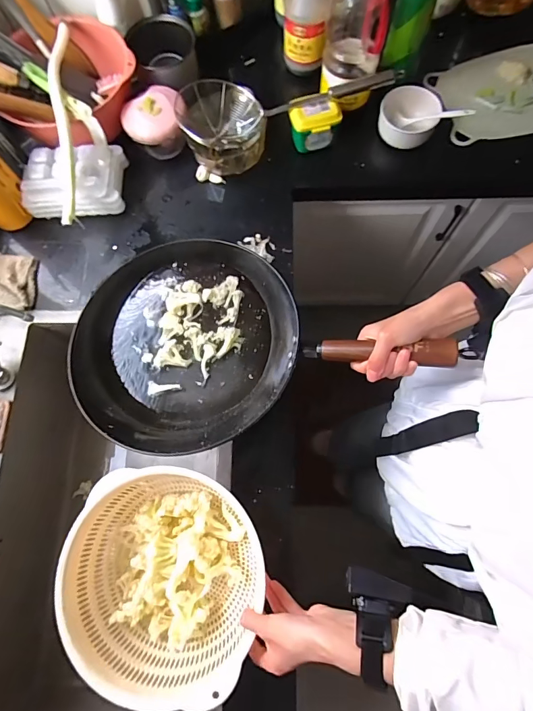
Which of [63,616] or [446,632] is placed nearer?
[446,632]

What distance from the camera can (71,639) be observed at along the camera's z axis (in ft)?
1.62

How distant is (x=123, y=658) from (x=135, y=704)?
0.07 m

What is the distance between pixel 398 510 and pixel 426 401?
0.19 m

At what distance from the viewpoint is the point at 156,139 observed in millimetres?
731

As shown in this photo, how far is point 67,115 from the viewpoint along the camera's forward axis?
677 mm

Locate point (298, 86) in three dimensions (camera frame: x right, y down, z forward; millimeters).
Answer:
(75, -627, 901)

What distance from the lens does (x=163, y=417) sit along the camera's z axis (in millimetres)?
584

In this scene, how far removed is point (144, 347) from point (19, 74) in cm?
55.9

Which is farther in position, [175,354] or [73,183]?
[73,183]

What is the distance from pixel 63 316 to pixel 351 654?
0.67 metres

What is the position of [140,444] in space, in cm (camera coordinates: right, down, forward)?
(-16.0, 11.3, 50.6)

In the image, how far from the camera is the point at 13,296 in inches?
28.09

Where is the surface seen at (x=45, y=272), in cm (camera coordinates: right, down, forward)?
(-41.3, -15.6, 73.7)

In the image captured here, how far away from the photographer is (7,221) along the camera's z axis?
29.38 inches

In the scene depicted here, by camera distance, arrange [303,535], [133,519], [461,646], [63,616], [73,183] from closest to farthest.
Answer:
[461,646], [63,616], [133,519], [73,183], [303,535]

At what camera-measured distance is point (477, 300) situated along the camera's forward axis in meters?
0.45

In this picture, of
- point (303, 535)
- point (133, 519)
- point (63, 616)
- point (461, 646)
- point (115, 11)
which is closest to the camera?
point (461, 646)

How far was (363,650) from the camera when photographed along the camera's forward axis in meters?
0.39

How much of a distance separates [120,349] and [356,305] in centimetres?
110.2

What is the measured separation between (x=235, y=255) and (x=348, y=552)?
44.03 inches

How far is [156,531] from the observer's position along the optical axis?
57.4 cm

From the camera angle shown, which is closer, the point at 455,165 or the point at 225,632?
the point at 225,632
